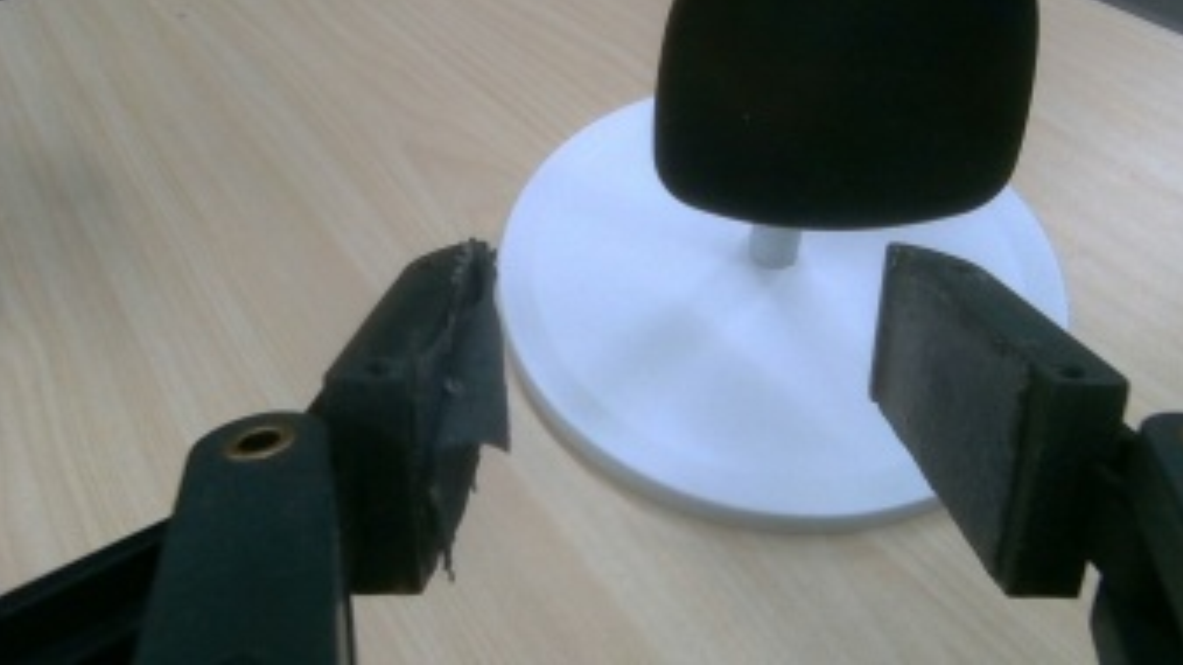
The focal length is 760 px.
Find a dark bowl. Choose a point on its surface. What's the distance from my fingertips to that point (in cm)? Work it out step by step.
Where the fingertips would meet: at (674, 289), depth ≈ 11.2 cm
Dark bowl: at (845, 64), depth ≈ 15.1 cm
Forward = object depth − fingertip depth = 15.1 − 11.2 = 3.9 cm
Right of the fingertips ≈ 3.7 cm
Down from the fingertips ≈ -4.2 cm
Distance = √(forward² + right² + down²) = √(3.9² + 3.7² + (-4.2)²) = 6.8 cm
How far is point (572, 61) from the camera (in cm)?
38.8
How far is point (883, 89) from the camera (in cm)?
15.3
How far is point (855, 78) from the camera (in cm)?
15.3
